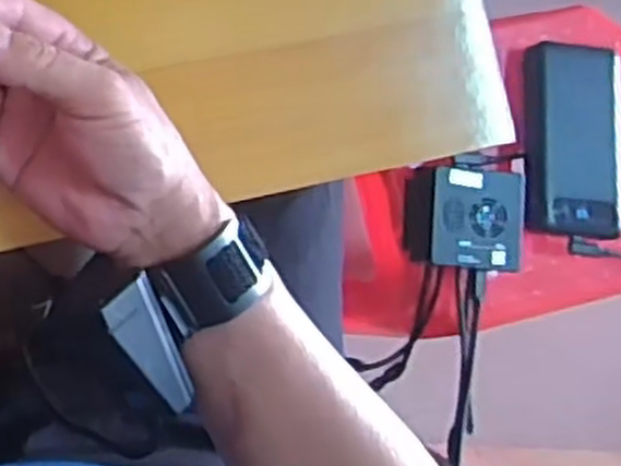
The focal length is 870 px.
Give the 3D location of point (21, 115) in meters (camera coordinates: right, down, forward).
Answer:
(-0.134, -0.054, 0.380)

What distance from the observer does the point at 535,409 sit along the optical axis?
1.11 metres

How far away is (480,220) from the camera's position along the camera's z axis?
2.290 feet

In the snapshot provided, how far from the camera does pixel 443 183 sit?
2.262ft

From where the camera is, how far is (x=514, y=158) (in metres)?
0.75

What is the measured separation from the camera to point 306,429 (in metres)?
0.41

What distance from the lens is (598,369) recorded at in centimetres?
110.2

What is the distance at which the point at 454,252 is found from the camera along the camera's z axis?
69.4cm

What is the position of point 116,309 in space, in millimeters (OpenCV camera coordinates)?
(-82, 31, 355)

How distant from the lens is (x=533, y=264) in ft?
2.54

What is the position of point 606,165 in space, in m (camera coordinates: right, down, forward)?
(0.217, -0.057, 0.742)

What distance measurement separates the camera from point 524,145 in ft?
2.44
